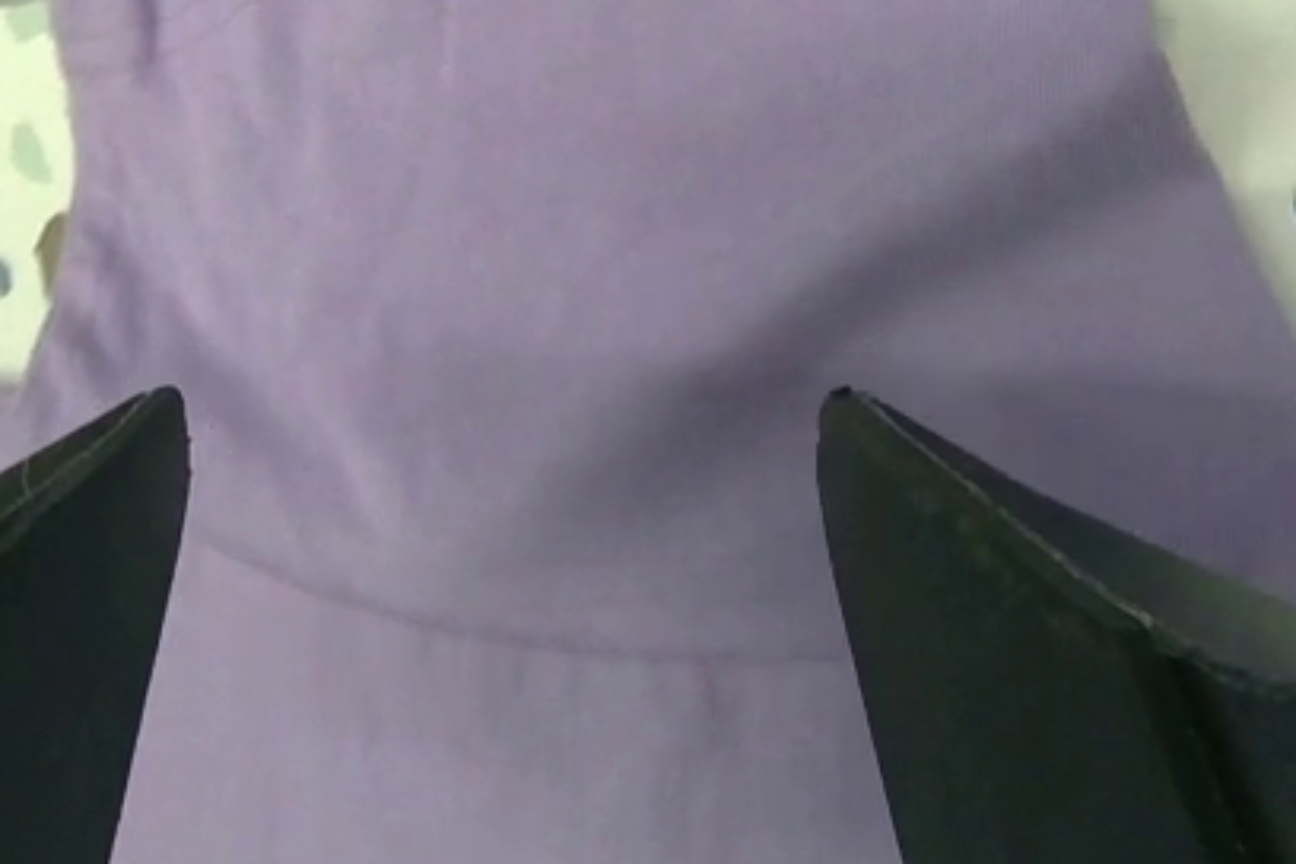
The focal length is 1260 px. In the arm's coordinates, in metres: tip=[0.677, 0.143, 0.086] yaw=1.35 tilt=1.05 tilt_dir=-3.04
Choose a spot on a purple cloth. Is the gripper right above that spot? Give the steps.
Purple cloth: pixel (687, 77)
Where the gripper would land: (658, 412)
Gap right in the image ≈ 0.007 m
Gap up in the image ≈ 0.051 m
Image right, in the arm's axes = (cos(yaw), sin(yaw)) = (cos(1.35), sin(1.35)) = (0.219, 0.976)
Image up, in the arm's axes = (-sin(yaw), cos(yaw)) = (-0.976, 0.219)
Move = gap right × image right + gap up × image up = 0.007 × (0.219, 0.976) + 0.051 × (-0.976, 0.219) = (-0.048, 0.018) m
Target = tip + move = (0.677, 0.143) + (-0.048, 0.018) = (0.629, 0.161) m
Length of the move = √((-0.048)² + 0.018²) = 0.051 m
Lined up (within 0.02 m)? 0.051 ≥ 0.02, so no
